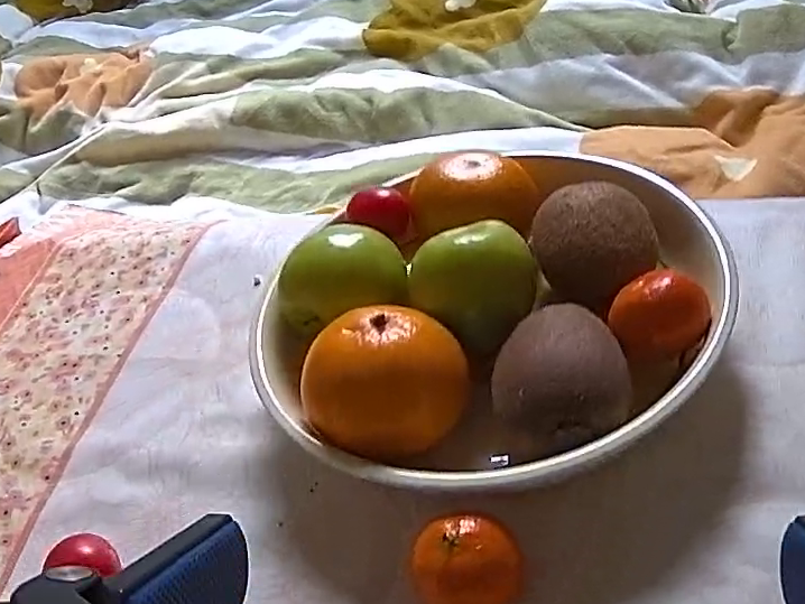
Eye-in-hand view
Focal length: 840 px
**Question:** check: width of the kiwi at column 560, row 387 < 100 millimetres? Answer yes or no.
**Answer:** yes

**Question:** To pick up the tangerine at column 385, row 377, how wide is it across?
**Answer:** ~61 millimetres

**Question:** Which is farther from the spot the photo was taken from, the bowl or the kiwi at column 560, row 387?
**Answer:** the bowl

